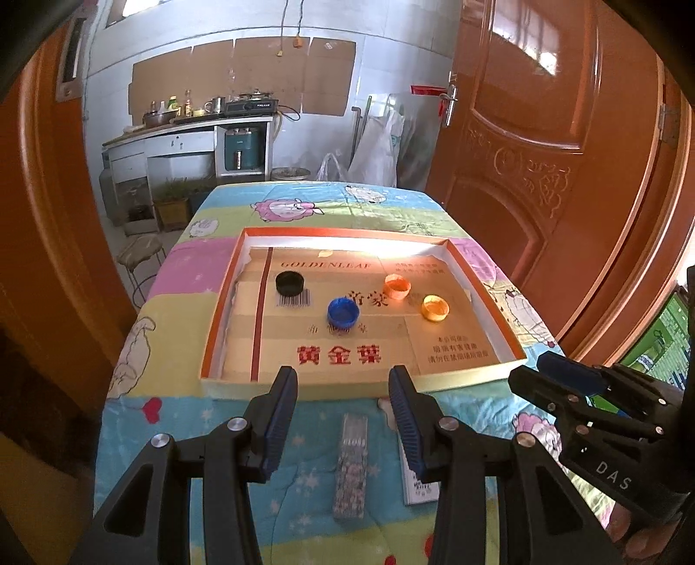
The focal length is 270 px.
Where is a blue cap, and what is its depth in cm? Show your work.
Location: (343, 311)
Edges: (341, 331), (344, 296)
Size in the image = sqrt((344 - 341)^2 + (331 - 296)^2) = 35 px
Actual size ≈ 3.6 cm
Depth = focal length * actual size / size in the image = 270 * 3.6 / 35 = 27.8 cm
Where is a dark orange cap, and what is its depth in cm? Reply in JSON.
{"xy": [398, 287], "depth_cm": 30.4}
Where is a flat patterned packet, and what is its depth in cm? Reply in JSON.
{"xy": [349, 466], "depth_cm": 15.6}
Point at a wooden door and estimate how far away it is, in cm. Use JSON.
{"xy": [543, 164], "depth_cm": 47.2}
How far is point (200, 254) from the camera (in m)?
0.33
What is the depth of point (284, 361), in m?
0.23
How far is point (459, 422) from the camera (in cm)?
7.7
